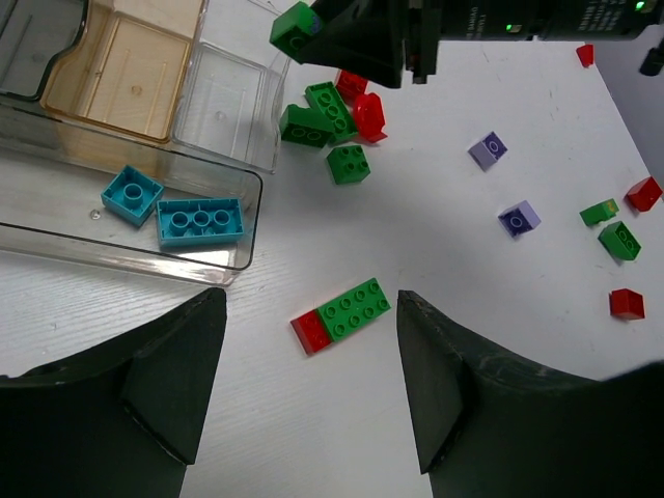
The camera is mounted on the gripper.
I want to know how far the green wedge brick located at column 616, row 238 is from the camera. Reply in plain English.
The green wedge brick located at column 616, row 238 lies at roughly 21.2 in from the camera.
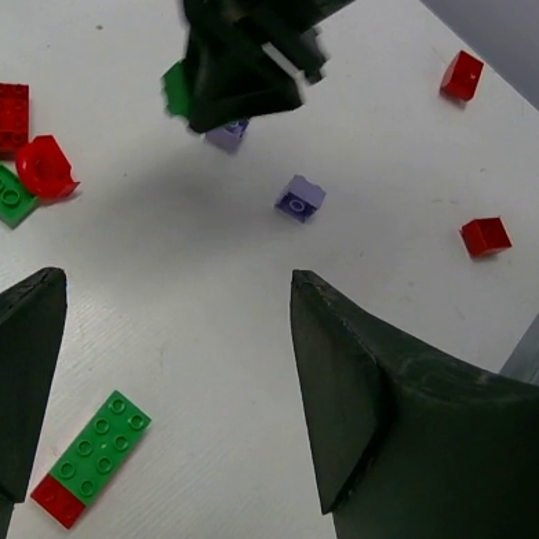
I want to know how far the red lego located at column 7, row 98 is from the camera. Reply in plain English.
The red lego located at column 7, row 98 lies at roughly 17.2 in from the camera.
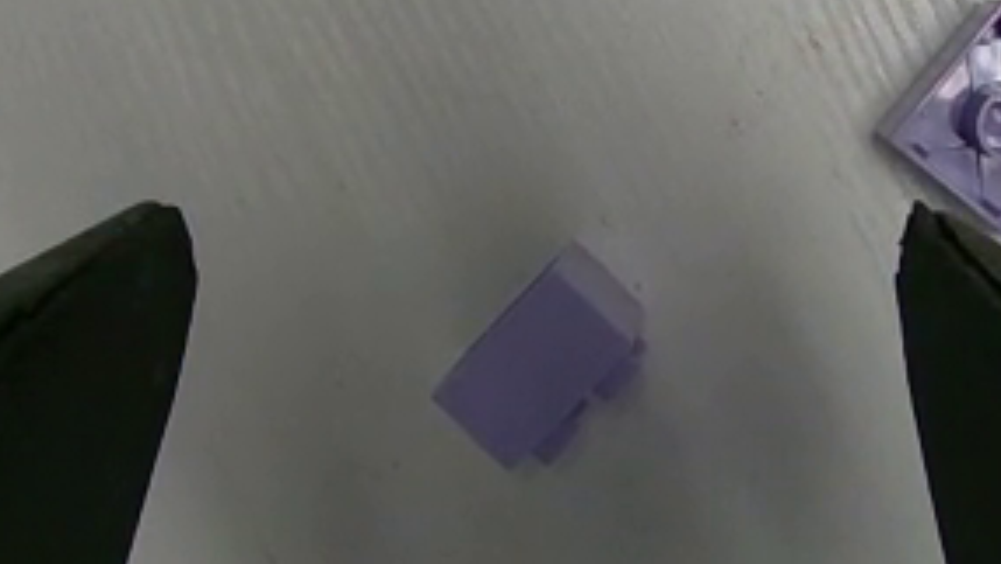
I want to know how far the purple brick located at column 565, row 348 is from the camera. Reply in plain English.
The purple brick located at column 565, row 348 lies at roughly 9.3 in from the camera.
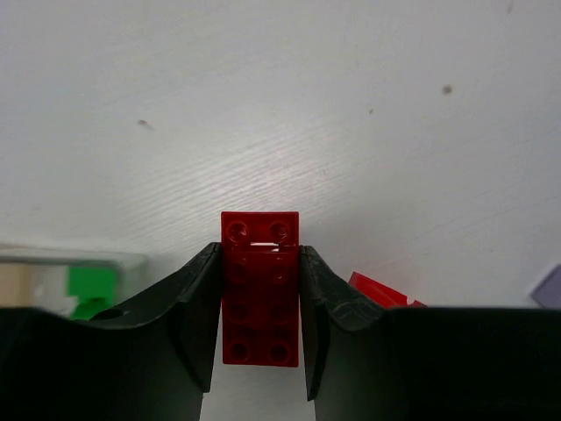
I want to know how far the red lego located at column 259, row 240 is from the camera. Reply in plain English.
The red lego located at column 259, row 240 lies at roughly 5.4 in from the camera.
